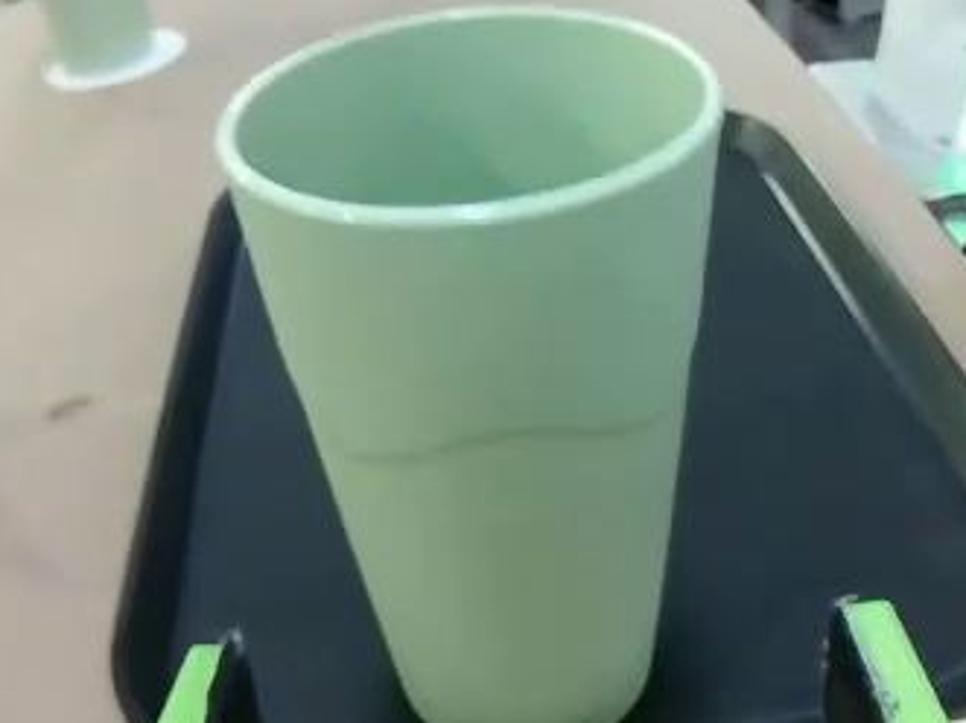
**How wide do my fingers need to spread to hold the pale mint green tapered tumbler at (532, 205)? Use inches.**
2.8 inches.

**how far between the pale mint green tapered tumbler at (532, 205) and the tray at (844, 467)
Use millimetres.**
209 millimetres.

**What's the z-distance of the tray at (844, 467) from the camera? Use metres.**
0.314 metres.

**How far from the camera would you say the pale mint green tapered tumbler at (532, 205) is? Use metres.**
0.146 metres.

